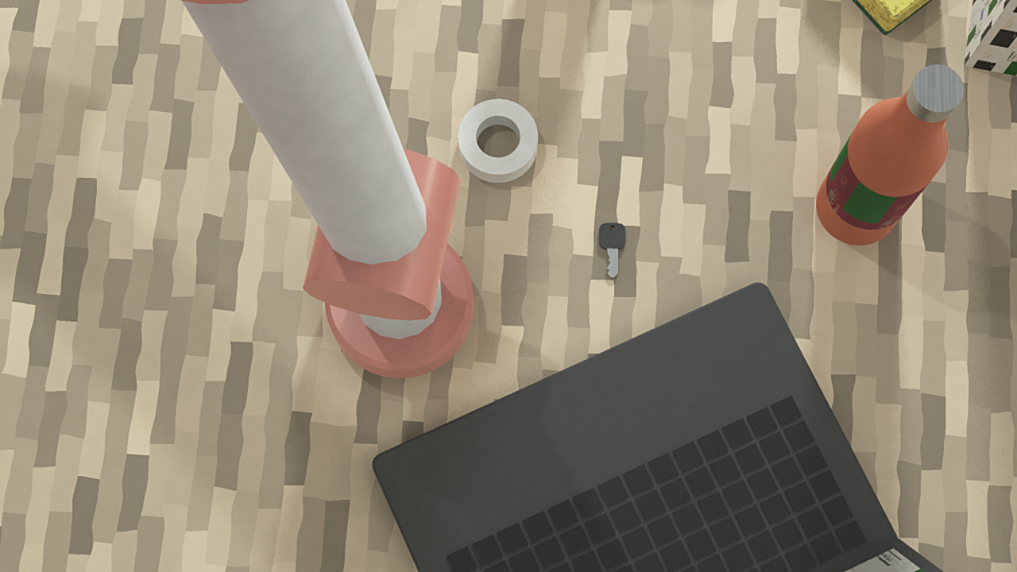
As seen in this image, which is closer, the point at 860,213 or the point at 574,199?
the point at 860,213

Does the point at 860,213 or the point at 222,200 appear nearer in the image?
the point at 860,213

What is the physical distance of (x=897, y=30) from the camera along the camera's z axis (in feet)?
4.02

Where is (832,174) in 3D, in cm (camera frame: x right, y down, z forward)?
(22.2, -7.7, 113.3)

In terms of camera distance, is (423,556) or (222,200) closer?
(423,556)

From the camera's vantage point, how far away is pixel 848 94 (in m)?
1.21

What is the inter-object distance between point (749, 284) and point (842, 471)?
0.14 metres

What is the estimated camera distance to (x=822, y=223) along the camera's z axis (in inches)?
46.68

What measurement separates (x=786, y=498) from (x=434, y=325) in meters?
0.27

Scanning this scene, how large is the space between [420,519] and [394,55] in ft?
1.13

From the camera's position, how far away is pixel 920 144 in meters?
1.02

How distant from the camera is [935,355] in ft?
3.82

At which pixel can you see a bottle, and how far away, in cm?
(889, 159), 103.5 cm

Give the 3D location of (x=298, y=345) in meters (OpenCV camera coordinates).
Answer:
(-0.149, 0.042, 1.165)

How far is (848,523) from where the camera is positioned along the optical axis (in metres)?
1.12

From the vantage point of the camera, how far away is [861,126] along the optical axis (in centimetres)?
105.4

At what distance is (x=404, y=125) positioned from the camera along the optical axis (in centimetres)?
120.7

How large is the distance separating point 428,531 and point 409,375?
0.359 feet
